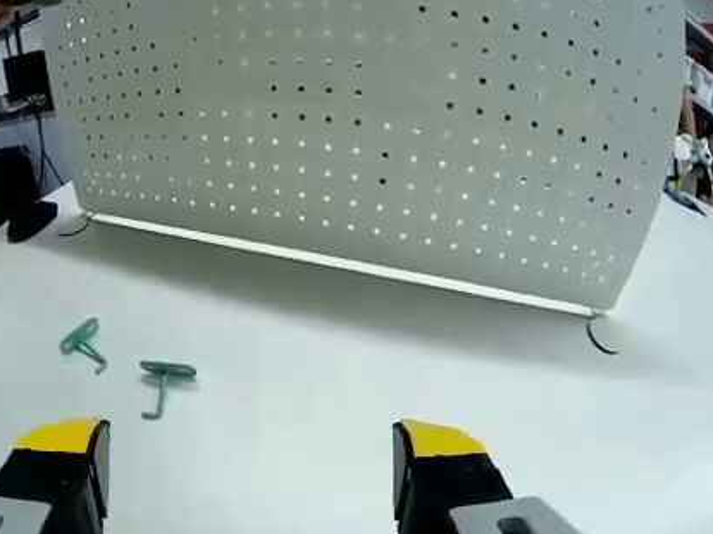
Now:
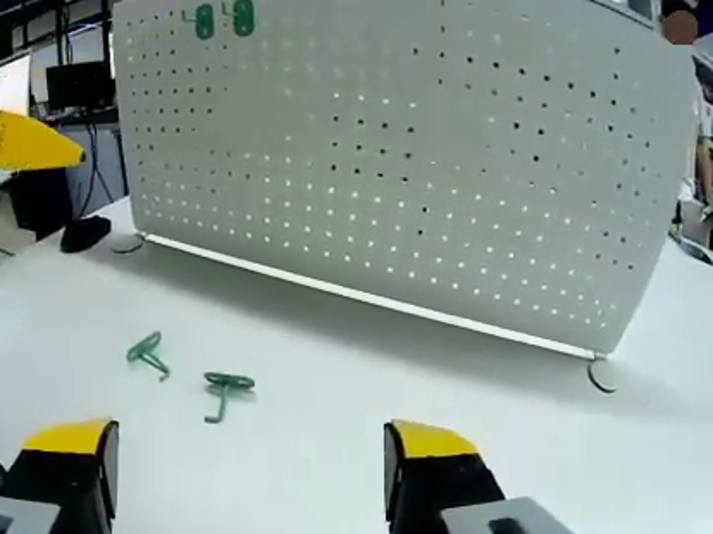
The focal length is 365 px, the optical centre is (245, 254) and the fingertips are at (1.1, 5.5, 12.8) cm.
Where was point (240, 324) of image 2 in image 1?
[185, 302]
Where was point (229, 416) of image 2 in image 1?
[169, 410]
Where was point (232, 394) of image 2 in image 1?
[172, 384]
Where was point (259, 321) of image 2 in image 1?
[205, 297]
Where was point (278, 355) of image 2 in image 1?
[222, 334]
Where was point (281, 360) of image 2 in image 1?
[228, 340]
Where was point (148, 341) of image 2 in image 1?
[84, 330]
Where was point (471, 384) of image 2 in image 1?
[452, 354]
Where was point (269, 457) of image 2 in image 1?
[214, 456]
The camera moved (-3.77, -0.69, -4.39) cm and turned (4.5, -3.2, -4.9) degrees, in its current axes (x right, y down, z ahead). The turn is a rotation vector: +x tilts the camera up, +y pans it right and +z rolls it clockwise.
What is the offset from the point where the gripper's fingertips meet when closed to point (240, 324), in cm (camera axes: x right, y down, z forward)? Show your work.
Same point in image 1: (185, 302)
Lens distortion: small
With the camera's turn undone = (185, 302) rotated by (-4.5, 3.2, 4.9) degrees = (200, 327)
Disparity in x = 200 − 240 = -40 px
Pixels from centre = 200 − 245 = -45 px
Depth = (focal length × move right − pixels from centre × move ahead) / disparity = (365 × (-3.77) − (-45) × (-4.39)) / (-40) = (-1376.05 − 197.55) / (-40) = -1573.6 / (-40) = 39.3 cm
Right of the camera = (x − centre x) × depth / focal length = (240 − 245) × 39.3 / 365 = -0.5 cm
Down from the camera = (y − centre y) × depth / focal length = (324 − 254) × 39.3 / 365 = 7.5 cm
Offset = (right, down, depth) − fingertips = (-0.5, 7.5, 39.3) − (1.1, 5.5, 12.8) = (-1.6, 2.0, 26.5) cm
Would closing now pinch that exact spot? no
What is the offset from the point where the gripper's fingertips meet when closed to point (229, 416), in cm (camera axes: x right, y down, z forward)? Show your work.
Same point in image 1: (169, 410)
Lens distortion: too large to triangulate
Depth ≈ 28.4 cm
Right of the camera ≈ -1.3 cm
Down from the camera ≈ 13.5 cm
Offset = (right, down, depth) − fingertips = (-1.3, 13.5, 28.4) − (1.1, 5.5, 12.8) = (-2.4, 8.0, 15.6) cm
Would closing now pinch that exact spot? no
